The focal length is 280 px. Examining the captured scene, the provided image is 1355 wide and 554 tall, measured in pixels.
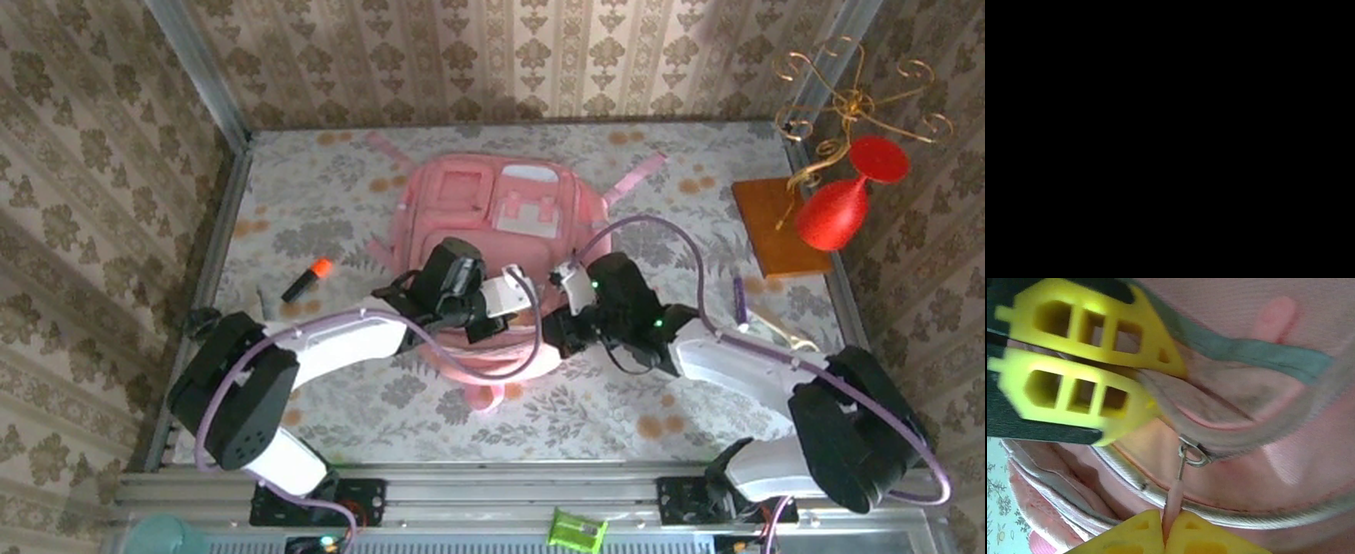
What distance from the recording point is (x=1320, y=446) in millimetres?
94

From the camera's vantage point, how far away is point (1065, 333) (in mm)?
85

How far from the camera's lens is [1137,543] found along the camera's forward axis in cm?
7.1

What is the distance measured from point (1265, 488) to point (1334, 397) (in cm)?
3.8

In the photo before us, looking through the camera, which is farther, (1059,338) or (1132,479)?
(1132,479)

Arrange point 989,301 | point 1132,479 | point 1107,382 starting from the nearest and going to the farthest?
point 989,301 → point 1107,382 → point 1132,479

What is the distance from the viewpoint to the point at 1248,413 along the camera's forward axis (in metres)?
0.097

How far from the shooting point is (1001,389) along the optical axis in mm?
76

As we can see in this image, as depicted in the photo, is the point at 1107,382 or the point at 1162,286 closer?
the point at 1107,382

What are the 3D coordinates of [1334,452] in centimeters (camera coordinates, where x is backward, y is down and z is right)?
(-9.4, 1.2, 5.4)

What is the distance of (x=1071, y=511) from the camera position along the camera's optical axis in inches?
4.99

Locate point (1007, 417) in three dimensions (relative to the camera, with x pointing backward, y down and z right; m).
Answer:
(-0.079, 0.001, -0.048)

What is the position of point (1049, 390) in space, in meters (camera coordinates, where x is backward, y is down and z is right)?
(-0.090, -0.008, -0.040)

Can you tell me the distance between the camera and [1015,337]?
0.074 meters

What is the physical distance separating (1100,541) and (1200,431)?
0.046m

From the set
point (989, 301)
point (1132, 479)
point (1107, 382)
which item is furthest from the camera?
point (1132, 479)

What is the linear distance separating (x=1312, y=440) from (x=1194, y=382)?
0.047 meters

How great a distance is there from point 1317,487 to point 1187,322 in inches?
3.13

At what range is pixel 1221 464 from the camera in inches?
4.18

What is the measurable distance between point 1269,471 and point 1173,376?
0.159 ft

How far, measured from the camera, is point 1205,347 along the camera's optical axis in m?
0.115

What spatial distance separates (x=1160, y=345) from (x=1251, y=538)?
7.9cm

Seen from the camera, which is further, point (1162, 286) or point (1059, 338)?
point (1162, 286)
